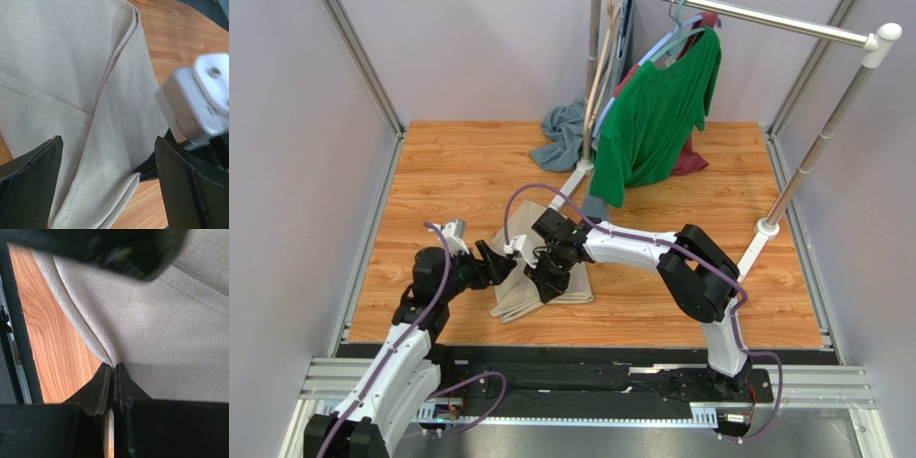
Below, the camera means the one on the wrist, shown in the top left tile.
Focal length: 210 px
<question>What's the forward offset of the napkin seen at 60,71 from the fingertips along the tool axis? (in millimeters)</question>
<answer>Approximately 106 mm</answer>
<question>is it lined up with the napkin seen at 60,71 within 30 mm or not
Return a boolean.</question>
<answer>False</answer>
